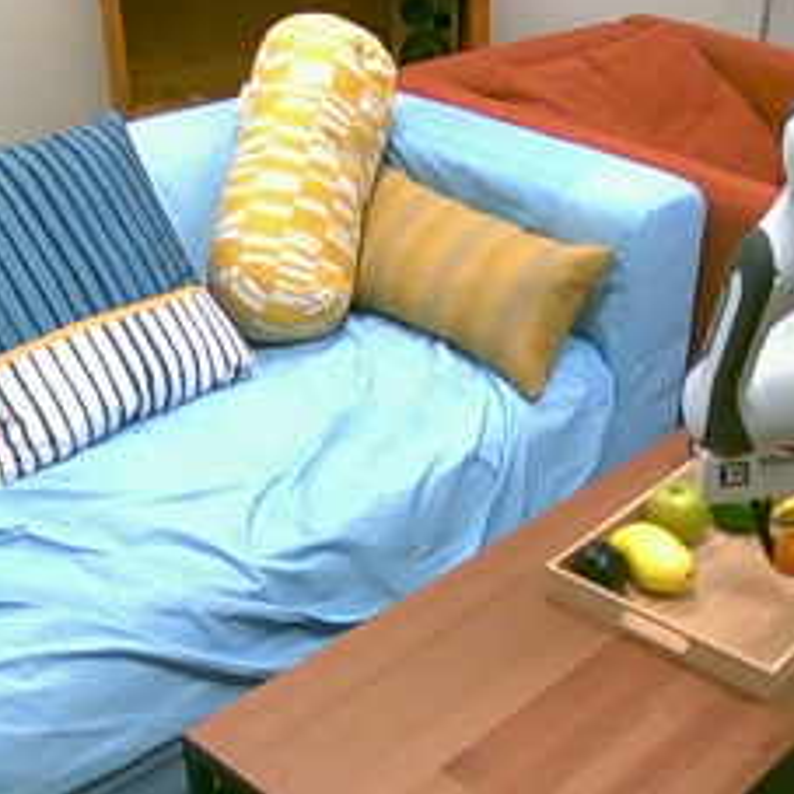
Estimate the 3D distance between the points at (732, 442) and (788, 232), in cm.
21.1
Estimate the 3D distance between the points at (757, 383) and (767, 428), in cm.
5.7
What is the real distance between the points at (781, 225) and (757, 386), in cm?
14.9
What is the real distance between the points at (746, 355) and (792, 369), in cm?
8.9
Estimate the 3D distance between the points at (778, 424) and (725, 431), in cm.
4.7
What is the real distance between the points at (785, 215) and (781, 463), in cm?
37.0
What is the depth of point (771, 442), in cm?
124.6
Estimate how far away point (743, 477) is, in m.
1.43
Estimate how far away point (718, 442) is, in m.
1.25
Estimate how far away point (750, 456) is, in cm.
125.0
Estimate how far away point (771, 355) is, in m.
1.17
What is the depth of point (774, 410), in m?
1.23
